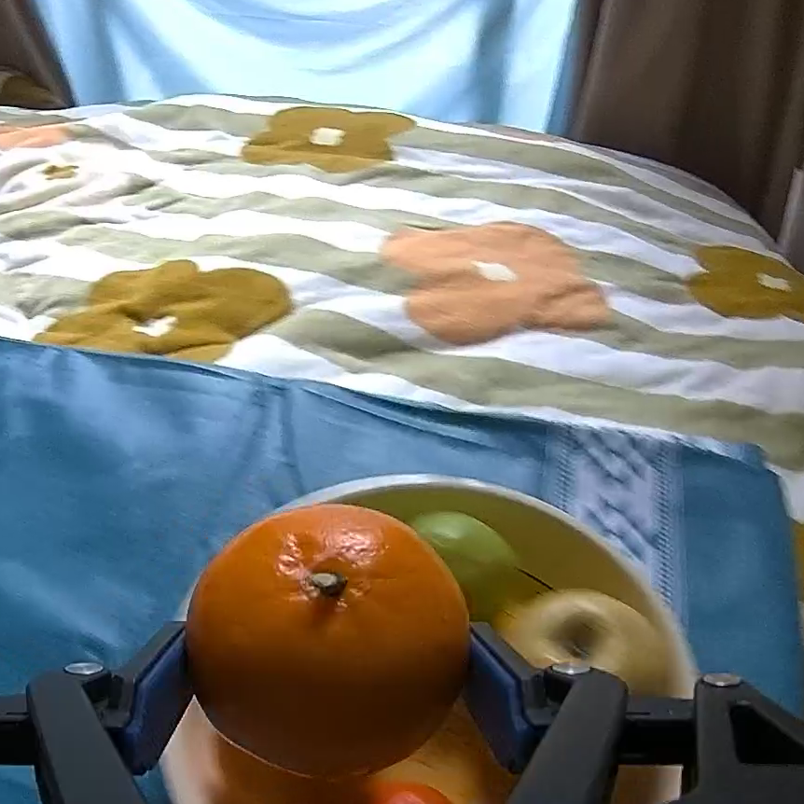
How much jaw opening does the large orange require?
~51 millimeters.
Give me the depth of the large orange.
~115 millimeters.
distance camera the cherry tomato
~213 millimeters.
